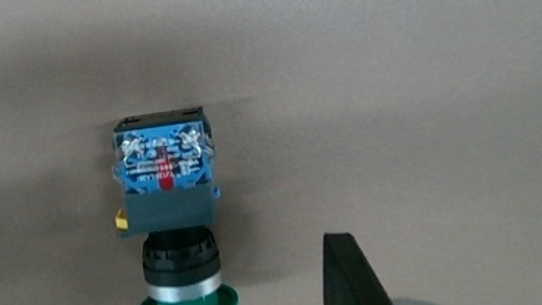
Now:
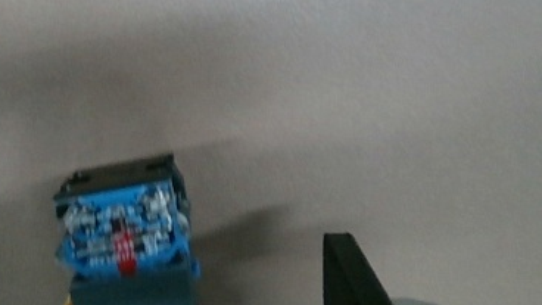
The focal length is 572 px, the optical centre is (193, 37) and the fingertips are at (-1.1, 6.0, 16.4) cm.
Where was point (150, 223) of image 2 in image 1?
[184, 152]
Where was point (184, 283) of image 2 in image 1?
[208, 199]
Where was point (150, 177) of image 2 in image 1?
[186, 119]
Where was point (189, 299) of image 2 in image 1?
[211, 212]
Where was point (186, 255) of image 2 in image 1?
[210, 179]
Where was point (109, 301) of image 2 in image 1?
[152, 209]
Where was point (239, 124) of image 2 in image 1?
[255, 87]
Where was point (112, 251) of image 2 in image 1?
[156, 171]
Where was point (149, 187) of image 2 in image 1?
[185, 126]
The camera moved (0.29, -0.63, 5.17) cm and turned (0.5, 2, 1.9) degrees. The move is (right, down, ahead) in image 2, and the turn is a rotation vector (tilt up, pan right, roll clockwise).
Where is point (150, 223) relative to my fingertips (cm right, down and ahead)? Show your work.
In image 1: (184, 152)
Lens distortion: small
With the camera's turn undone = (184, 152) rotated by (-0.5, -2, -1.9) degrees = (168, 158)
Parallax in y = 158 − 223 = -65 px
Pixels from centre = 158 − 37 = 121 px
Depth = (focal length × move down − pixels from centre × move ahead) / parallax = (572 × (-0.63) − 121 × 5.17) / (-65) = (-360.36 − 625.57) / (-65) = -985.93 / (-65) = 15.2 cm
Right of the camera = (x − centre x) × depth / focal length = (150 − 193) × 15.2 / 572 = -1.1 cm
Down from the camera = (y − centre y) × depth / focal length = (223 − 37) × 15.2 / 572 = 4.9 cm
Offset = (right, down, depth) − fingertips = (-1.1, 4.9, 15.2) − (-1.1, 6.0, 16.4) = (0.0, -1.1, -1.2) cm
Would closing now pinch that exact spot? maybe
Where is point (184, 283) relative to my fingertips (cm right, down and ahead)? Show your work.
In image 1: (208, 199)
Lens distortion: small
With the camera's turn undone = (208, 199) rotated by (-0.5, -2, -1.9) degrees = (194, 204)
Parallax in y = 204 − 283 = -79 px
Pixels from centre = 204 − 37 = 167 px
Depth = (focal length × move down − pixels from centre × move ahead) / parallax = (572 × (-0.63) − 167 × 5.17) / (-79) = (-360.36 − 863.39) / (-79) = -1223.75 / (-79) = 15.5 cm
Right of the camera = (x − centre x) × depth / focal length = (184 − 193) × 15.5 / 572 = -0.2 cm
Down from the camera = (y − centre y) × depth / focal length = (283 − 37) × 15.5 / 572 = 6.7 cm
Offset = (right, down, depth) − fingertips = (-0.2, 6.7, 15.5) − (-1.1, 6.0, 16.4) = (0.9, 0.7, -0.9) cm
Would closing now pinch that exact spot? yes
